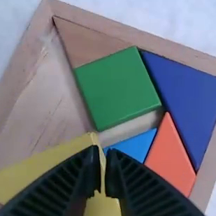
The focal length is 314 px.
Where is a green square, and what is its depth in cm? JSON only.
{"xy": [116, 85], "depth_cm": 16.1}
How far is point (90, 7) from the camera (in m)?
0.184
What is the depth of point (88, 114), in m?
0.166
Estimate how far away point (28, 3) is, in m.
0.187
